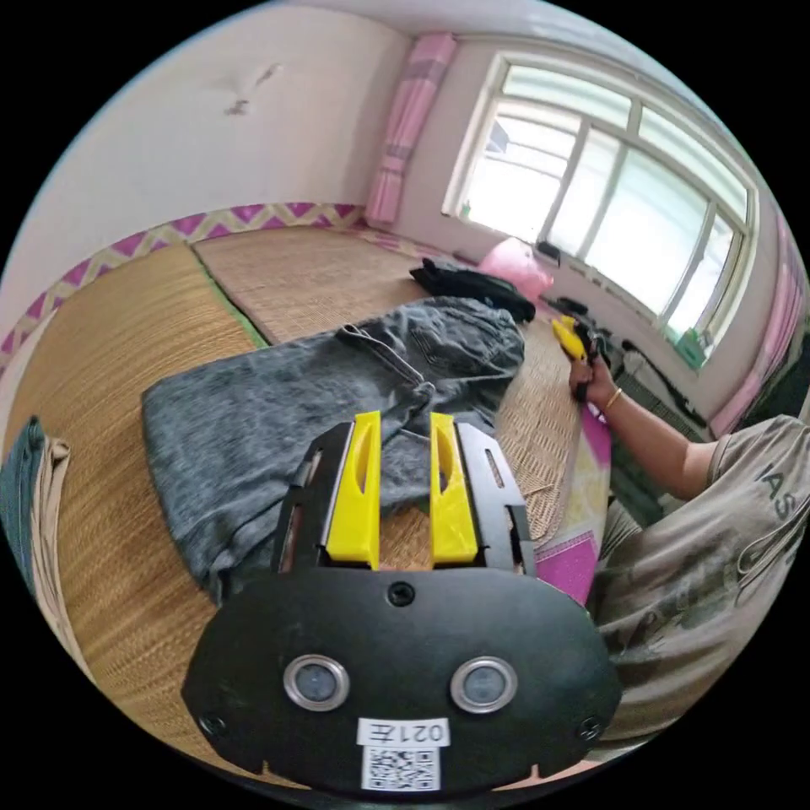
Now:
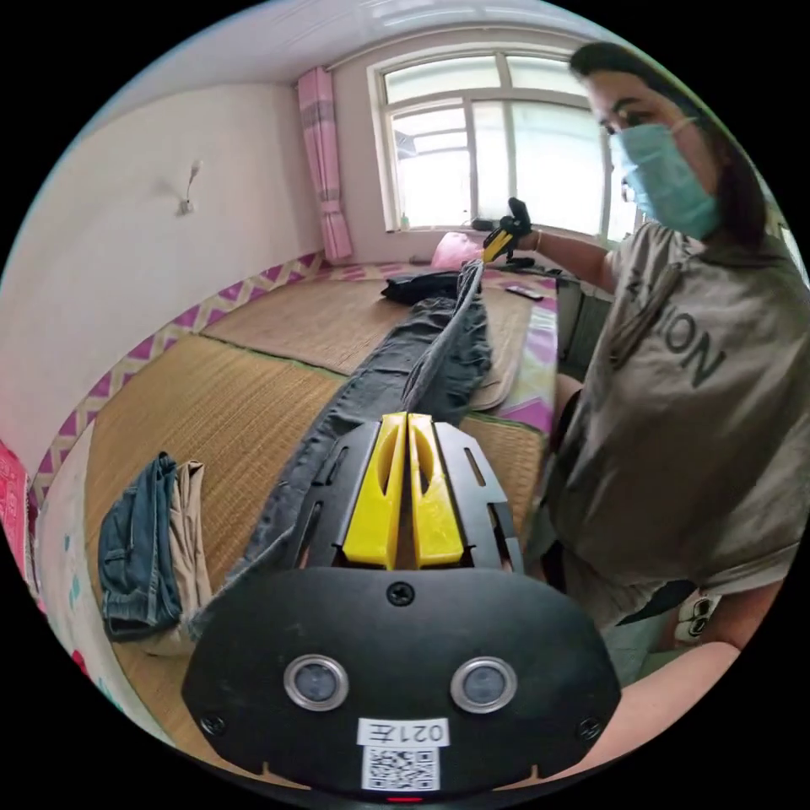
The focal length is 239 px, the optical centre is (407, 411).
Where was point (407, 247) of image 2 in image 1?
[456, 239]
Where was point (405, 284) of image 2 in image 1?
[446, 272]
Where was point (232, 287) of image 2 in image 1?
[249, 207]
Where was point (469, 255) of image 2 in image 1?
[527, 273]
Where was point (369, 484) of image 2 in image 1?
moved
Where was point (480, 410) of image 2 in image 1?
hidden
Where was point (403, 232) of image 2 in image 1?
[459, 221]
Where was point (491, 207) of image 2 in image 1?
[562, 238]
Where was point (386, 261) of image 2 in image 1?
[426, 243]
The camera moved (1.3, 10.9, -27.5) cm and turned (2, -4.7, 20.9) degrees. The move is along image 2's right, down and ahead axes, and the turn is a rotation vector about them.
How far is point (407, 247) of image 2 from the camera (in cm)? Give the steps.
Same point in image 1: (456, 239)
Lens distortion: too large to triangulate
Estimated depth ~ 182.1 cm
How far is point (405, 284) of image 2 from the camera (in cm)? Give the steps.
Same point in image 1: (446, 272)
Lens distortion: too large to triangulate
Estimated depth ~ 98.9 cm
